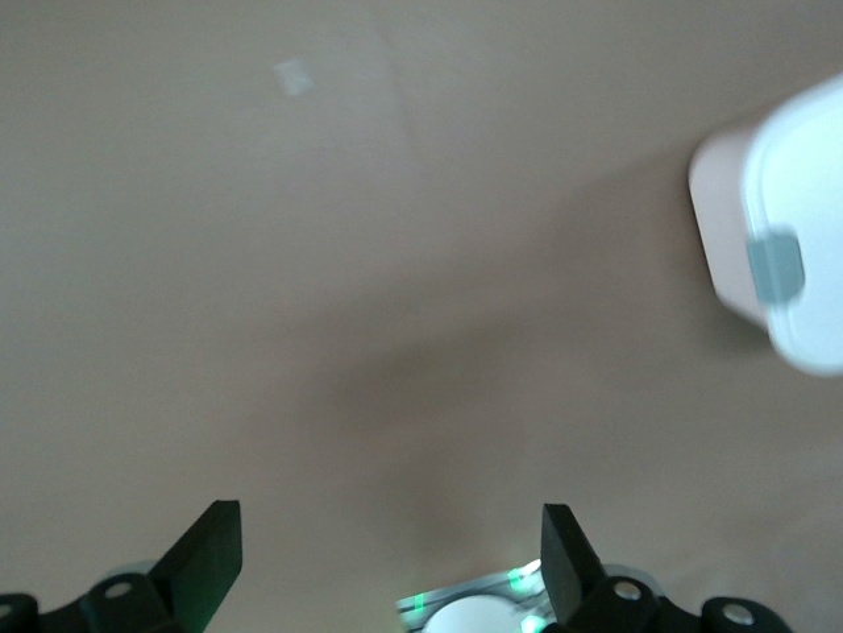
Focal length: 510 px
| the lid at pixel x=794, y=158 up/down offset (gripper frame) | 6.6 inches up |
| fingertip-to-lid at pixel x=794, y=158 lateral offset | 11.7 inches to the right |
